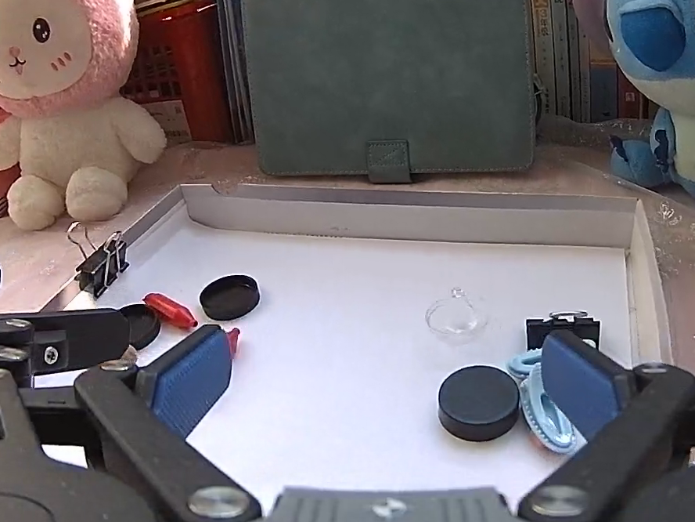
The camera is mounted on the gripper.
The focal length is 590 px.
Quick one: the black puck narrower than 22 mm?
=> No.
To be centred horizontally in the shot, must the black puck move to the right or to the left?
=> Left.
